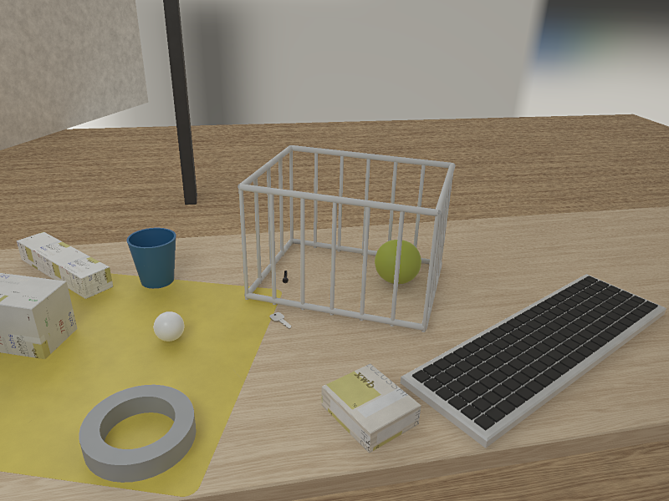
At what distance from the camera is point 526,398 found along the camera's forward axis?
63.5cm

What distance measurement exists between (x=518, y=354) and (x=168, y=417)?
43.9 cm

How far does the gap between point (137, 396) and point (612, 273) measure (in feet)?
2.581

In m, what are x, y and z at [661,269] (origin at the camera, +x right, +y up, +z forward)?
(0.576, -0.033, 0.963)

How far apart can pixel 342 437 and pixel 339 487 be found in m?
0.052

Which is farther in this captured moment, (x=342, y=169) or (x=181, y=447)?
(x=342, y=169)

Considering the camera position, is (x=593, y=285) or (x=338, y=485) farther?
(x=593, y=285)

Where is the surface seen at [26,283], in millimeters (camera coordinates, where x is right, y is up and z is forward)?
(-404, -43, 717)

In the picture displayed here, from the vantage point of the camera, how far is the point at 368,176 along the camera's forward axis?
913mm

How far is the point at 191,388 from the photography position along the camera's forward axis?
0.659 metres

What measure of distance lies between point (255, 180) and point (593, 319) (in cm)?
52.9

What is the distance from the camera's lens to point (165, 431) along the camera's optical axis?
59.8 cm

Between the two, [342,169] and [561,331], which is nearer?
[561,331]

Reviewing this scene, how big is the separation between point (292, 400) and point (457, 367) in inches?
8.25

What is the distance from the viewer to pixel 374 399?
23.96 inches

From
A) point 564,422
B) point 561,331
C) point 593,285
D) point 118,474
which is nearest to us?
point 118,474

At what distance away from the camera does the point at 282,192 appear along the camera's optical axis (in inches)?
29.11

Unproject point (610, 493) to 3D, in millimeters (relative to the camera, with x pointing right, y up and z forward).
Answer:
(767, -678, 1520)

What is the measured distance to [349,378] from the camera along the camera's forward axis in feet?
2.096

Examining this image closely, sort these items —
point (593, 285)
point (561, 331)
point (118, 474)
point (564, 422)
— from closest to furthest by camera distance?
point (118, 474) → point (564, 422) → point (561, 331) → point (593, 285)

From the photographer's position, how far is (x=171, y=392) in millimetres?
619

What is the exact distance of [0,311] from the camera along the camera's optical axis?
26.64 inches

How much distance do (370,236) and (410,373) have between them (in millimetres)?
418
